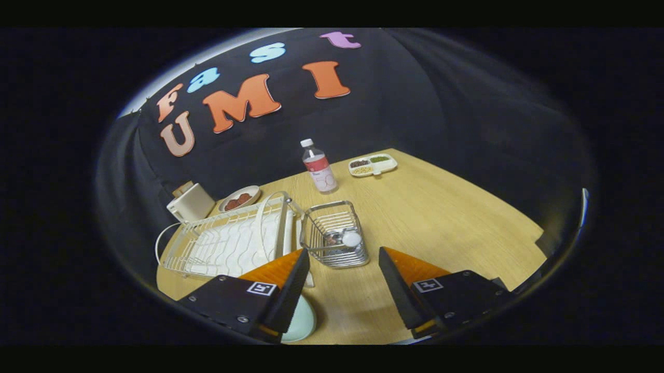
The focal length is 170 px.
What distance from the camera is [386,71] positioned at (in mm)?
499

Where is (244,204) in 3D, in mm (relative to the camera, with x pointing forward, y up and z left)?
(509, -44, 308)

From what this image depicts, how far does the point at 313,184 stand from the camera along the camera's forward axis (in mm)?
551

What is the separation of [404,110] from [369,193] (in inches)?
18.79

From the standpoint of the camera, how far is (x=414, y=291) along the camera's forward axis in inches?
2.69

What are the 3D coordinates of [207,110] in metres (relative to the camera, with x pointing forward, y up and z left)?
(0.493, 0.417, 0.566)

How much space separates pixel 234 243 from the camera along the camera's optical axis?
1.181 ft

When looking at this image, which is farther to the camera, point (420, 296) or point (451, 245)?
point (451, 245)

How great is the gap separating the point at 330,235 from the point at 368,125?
54.0 cm

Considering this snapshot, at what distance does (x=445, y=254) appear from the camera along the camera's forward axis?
0.209 meters

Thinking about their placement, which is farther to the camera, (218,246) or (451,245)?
(218,246)

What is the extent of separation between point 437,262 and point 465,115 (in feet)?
2.205

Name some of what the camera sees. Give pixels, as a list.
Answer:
- basket [334,232]

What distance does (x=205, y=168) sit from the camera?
2.113 ft

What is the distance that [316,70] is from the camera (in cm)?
48.0

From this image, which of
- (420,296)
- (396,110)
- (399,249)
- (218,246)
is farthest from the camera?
(396,110)

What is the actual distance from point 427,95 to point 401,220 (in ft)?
2.177

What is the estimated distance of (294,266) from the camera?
4.41 inches
